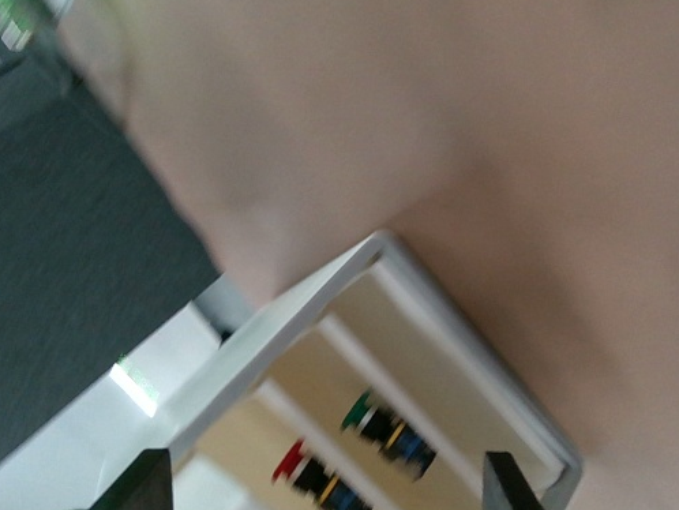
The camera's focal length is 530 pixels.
**So how far away from us is the spot at pixel (175,138) in this picture?**
0.614 meters

**From the camera's point of view, how much farther is the spot at pixel (476,216) than the spot at pixel (550,135)?**
0.077 meters

**How far off is the spot at pixel (550,135) from the spot at pixel (578,491)?**
0.388 meters

